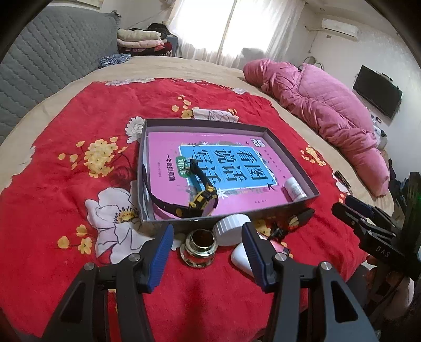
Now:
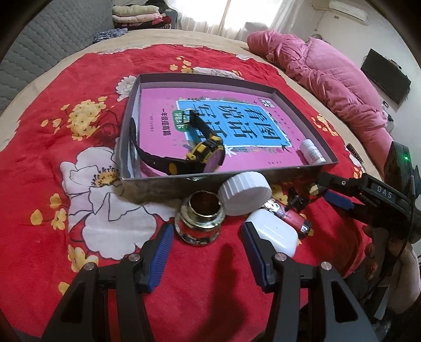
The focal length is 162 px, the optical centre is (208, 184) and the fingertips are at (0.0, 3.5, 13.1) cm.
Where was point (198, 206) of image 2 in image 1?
[197, 240]
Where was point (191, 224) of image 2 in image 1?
[193, 253]
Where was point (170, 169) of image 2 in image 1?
[177, 212]
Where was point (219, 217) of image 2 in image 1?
[213, 248]
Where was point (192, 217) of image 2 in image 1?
[193, 248]
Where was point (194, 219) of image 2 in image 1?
[195, 249]
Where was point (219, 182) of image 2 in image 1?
[213, 222]
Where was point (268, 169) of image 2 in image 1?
[253, 210]
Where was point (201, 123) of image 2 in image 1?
[200, 171]
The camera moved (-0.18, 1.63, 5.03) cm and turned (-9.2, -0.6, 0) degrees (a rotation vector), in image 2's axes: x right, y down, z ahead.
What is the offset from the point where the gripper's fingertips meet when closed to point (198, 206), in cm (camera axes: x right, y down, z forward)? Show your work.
In image 1: (197, 240)
Lens distortion: small
Corrected for the turn = (197, 240) rotated by (9.2, 0.6, 0) degrees = (199, 212)
Shift in y = 212 - 206 = 6 px, too small to triangulate
Depth ~ 12.4 cm
Right of the camera = (x - centre x) * depth / focal length = (198 - 208) * 12.4 / 162 = -0.8 cm
Down from the camera = (y - centre y) * depth / focal length = (206 - 184) * 12.4 / 162 = 1.7 cm
Offset = (right, down, depth) - fingertips = (-0.8, 1.7, 12.4) - (0.0, 3.5, 13.1) = (-0.8, -1.8, -0.7) cm
Between the fingers? no
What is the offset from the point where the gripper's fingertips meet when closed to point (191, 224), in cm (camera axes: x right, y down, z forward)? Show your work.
In image 1: (193, 253)
Lens distortion: small
Corrected for the turn = (193, 253) rotated by (9.2, 0.6, 0) degrees = (195, 224)
Shift in x = 195 - 191 = 4 px, too small to triangulate
Depth ~ 11.7 cm
Right of the camera = (x - centre x) * depth / focal length = (191 - 208) * 11.7 / 162 = -1.2 cm
Down from the camera = (y - centre y) * depth / focal length = (224 - 184) * 11.7 / 162 = 2.9 cm
Offset = (right, down, depth) - fingertips = (-1.2, 2.9, 11.7) - (0.0, 3.5, 13.1) = (-1.2, -0.6, -1.4) cm
Between the fingers? yes
